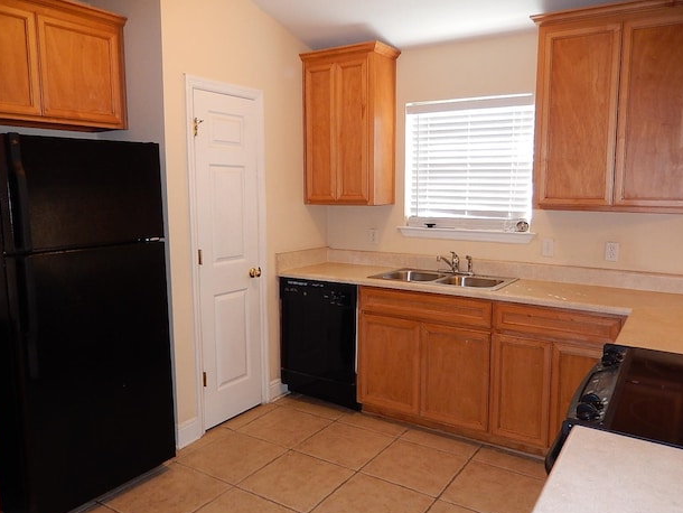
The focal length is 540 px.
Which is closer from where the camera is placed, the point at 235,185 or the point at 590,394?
the point at 590,394

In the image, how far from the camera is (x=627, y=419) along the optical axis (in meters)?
1.30

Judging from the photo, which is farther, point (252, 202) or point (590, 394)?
point (252, 202)

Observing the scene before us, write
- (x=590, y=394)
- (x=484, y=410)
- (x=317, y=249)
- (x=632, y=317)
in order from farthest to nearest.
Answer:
1. (x=317, y=249)
2. (x=484, y=410)
3. (x=632, y=317)
4. (x=590, y=394)

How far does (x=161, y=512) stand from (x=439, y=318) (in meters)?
1.74

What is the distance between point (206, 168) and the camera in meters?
3.15

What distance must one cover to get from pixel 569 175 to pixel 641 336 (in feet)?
3.79

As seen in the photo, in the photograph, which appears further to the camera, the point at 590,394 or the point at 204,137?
the point at 204,137

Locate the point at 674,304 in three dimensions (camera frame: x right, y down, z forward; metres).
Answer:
(1.65, 0.24, 2.67)

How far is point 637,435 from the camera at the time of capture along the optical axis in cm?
122

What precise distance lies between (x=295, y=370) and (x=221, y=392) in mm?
579

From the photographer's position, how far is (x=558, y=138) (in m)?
2.89

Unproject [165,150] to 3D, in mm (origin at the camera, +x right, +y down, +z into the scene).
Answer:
(-939, -564, 2904)

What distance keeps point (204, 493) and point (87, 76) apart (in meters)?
2.18

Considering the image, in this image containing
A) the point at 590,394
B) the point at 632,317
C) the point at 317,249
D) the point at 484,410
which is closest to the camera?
the point at 590,394

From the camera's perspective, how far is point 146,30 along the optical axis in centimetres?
289

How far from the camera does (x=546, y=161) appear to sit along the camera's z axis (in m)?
2.94

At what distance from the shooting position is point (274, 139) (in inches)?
144

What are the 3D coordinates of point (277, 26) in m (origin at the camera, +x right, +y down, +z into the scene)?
(-0.42, -1.52, 3.59)

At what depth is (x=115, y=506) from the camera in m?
2.56

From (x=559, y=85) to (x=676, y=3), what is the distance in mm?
603

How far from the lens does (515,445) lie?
302 cm

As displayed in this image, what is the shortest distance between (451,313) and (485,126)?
1260mm
